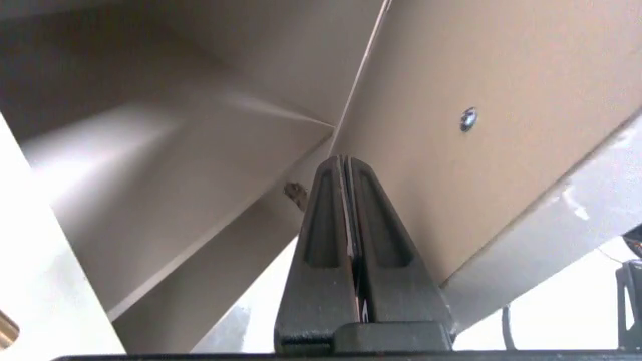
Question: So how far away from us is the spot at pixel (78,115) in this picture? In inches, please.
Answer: 12.5 in

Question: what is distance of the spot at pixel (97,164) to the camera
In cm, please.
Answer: 27.0 cm

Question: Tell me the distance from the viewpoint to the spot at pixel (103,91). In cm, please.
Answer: 36.3 cm

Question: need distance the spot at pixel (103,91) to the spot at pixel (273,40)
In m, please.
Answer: 0.217 m

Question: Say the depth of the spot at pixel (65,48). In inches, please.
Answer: 16.5 in

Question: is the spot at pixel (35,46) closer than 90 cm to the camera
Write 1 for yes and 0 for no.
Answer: 1

